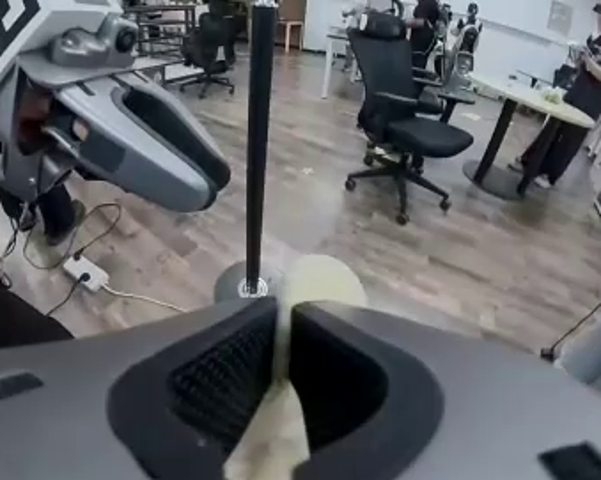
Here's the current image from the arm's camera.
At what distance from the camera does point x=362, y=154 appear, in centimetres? 198.2 cm
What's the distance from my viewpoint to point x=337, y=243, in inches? 52.1 in
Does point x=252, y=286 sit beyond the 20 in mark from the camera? yes
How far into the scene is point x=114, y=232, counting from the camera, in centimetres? 116.3 cm
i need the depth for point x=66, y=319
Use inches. 33.0 in
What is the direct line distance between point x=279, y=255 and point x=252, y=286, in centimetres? 25.6 cm
